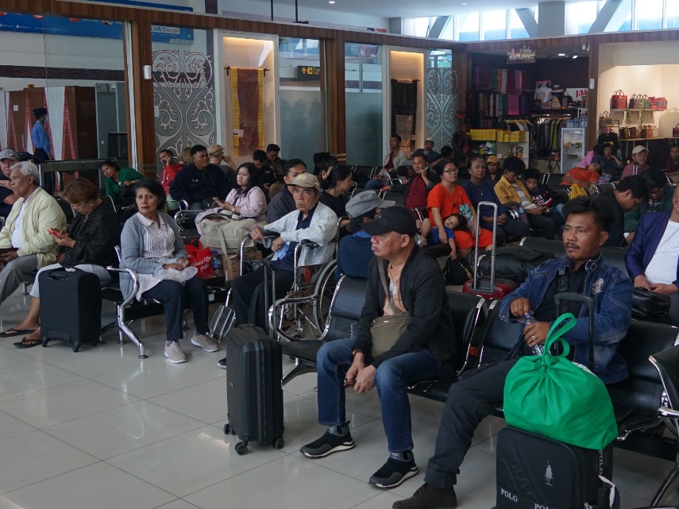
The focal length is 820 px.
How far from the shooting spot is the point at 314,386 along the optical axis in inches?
200

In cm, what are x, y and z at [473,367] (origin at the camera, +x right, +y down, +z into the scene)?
(66, 55, 400)

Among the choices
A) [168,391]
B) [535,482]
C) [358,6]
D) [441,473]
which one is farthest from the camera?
[358,6]

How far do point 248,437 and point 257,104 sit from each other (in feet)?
32.9

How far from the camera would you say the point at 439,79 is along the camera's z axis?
16930 millimetres

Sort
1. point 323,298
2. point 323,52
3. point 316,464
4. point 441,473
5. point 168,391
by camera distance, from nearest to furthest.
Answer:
point 441,473 < point 316,464 < point 168,391 < point 323,298 < point 323,52

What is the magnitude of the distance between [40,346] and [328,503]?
345 cm

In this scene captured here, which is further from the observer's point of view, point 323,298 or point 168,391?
point 323,298

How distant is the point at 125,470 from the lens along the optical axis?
3.95m

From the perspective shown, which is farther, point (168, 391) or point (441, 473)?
point (168, 391)

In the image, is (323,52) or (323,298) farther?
(323,52)

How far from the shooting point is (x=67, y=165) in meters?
11.7

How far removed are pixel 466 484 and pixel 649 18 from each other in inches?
635

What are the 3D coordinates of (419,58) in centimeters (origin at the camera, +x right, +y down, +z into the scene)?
(163, -398, 1646)

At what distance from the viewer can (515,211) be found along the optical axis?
25.1 ft

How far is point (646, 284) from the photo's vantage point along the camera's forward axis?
468cm

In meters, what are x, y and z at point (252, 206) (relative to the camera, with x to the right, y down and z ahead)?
(-0.78, -0.45, 7.63)

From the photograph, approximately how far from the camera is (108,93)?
1205 cm

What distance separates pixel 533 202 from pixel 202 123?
606 cm

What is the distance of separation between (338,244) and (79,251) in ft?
6.58

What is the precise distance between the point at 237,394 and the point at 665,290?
8.11 ft

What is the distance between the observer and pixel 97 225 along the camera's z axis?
6.24 meters

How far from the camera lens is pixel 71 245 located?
6.46 m
